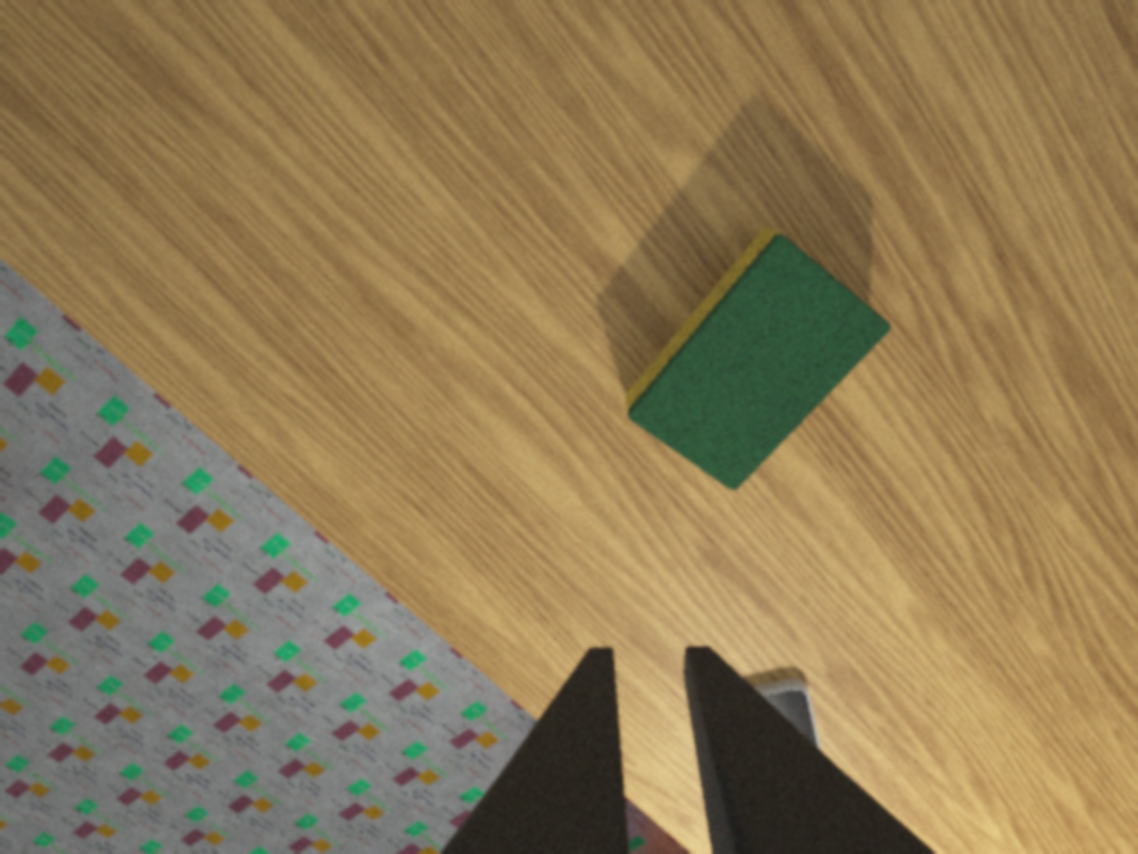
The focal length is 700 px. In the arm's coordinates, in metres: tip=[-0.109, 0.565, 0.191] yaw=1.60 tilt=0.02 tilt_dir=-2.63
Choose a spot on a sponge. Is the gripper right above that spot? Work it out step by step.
Sponge: at (754, 360)
Where the gripper would land: (605, 300)
Offset right in the picture ≈ 0.067 m
Offset up in the picture ≈ -0.022 m
Picture right, in the arm's axes = (cos(yaw), sin(yaw)) = (cos(1.60), sin(1.60)) = (-0.029, 1.000)
Picture up, in the arm's axes = (-sin(yaw), cos(yaw)) = (-1.000, -0.029)
Move = offset right × picture right + offset up × picture up = 0.067 × (-0.029, 1.000) + (-0.022) × (-1.000, -0.029) = (0.020, 0.068) m
New position = tip + move = (-0.109, 0.565) + (0.020, 0.068) = (-0.089, 0.633) m
Distance to move = √(0.020² + 0.068²) = 0.071 m
Lined up (within 0.02 m)? 0.071 ≥ 0.02, so no
